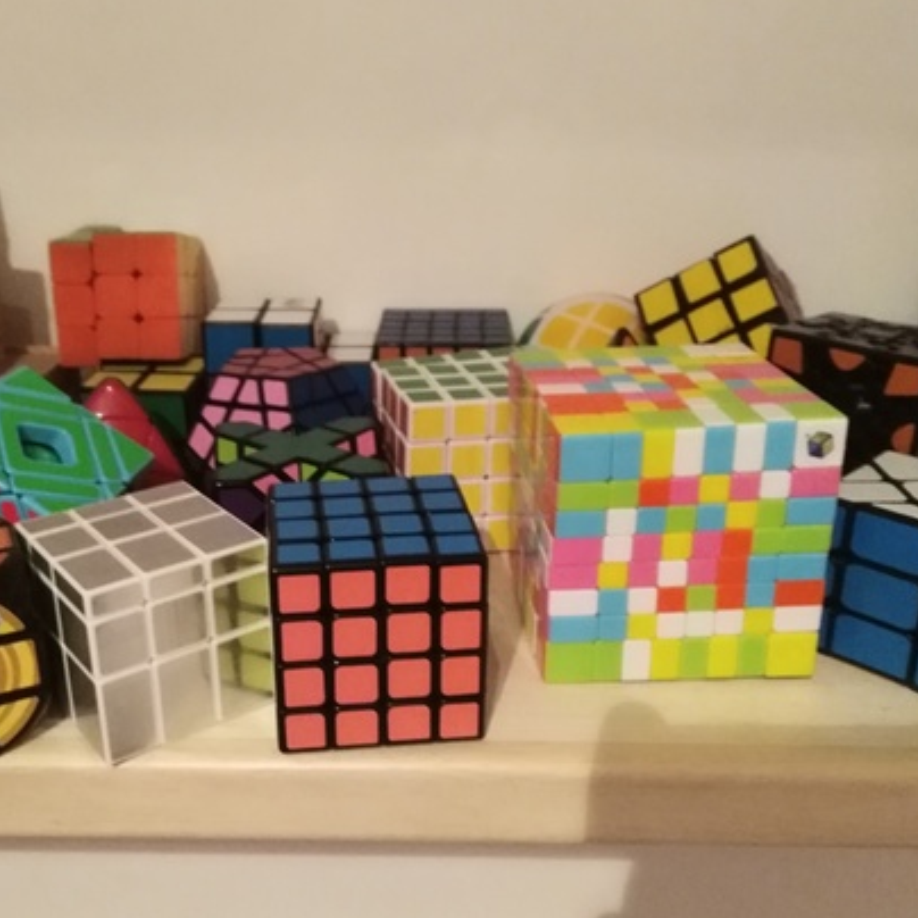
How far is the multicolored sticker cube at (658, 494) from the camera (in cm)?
38.0
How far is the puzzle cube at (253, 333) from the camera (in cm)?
53.3
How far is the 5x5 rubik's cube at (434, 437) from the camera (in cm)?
47.5
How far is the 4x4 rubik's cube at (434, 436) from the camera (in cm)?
47.5
